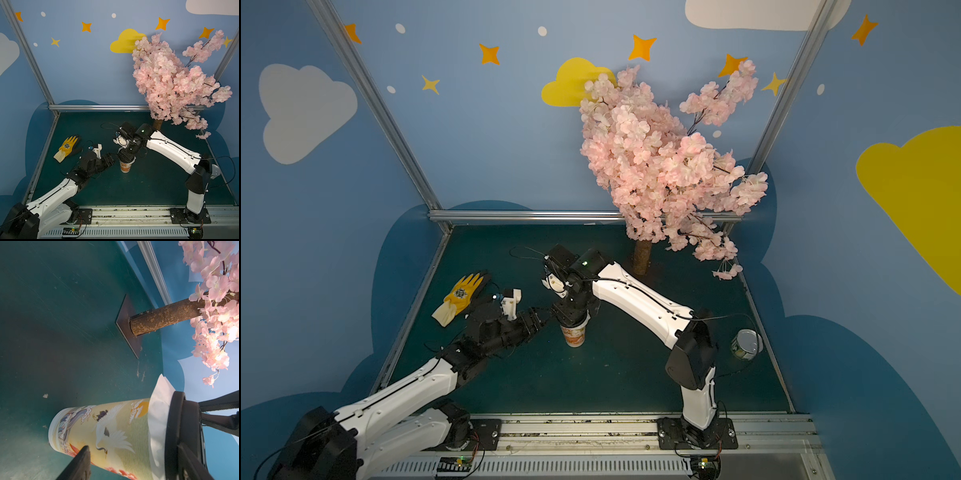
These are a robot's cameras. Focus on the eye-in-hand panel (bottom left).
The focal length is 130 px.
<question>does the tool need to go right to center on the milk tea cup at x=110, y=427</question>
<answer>No</answer>
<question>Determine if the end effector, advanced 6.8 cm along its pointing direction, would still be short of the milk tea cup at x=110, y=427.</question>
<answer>No</answer>
